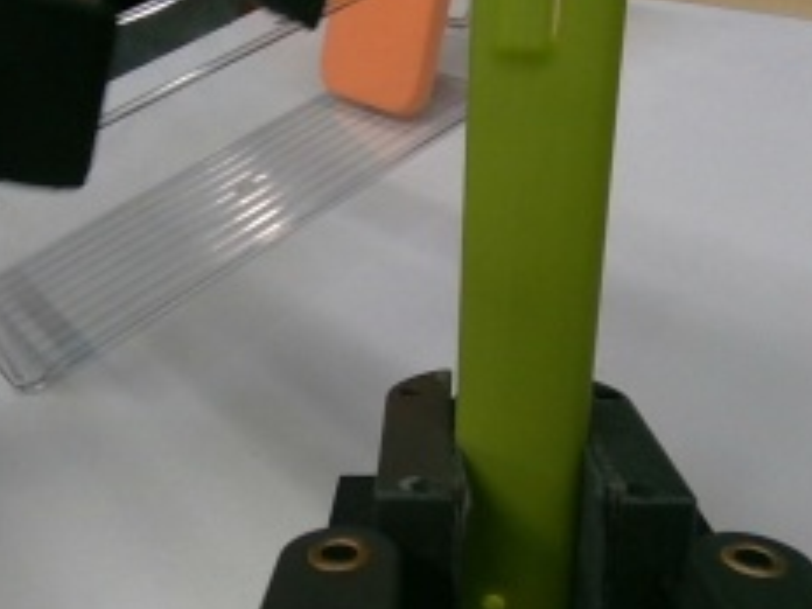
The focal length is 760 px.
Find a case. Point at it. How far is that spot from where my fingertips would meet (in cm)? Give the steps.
Where the fingertips would meet: pixel (486, 422), depth: about 11.2 cm
Case: pixel (533, 222), depth: about 7.5 cm
Ahead = object depth - fingertip depth = 7.5 - 11.2 = -3.7 cm
Right of the fingertips: about 0.2 cm
Down from the fingertips: about -2.2 cm
Straight-line distance = sqrt(ahead^2 + right^2 + down^2) = sqrt((-3.7)^2 + 0.2^2 + (-2.2)^2) = 4.3 cm
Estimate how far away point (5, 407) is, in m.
0.269
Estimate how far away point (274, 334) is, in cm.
26.8
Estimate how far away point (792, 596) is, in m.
0.062
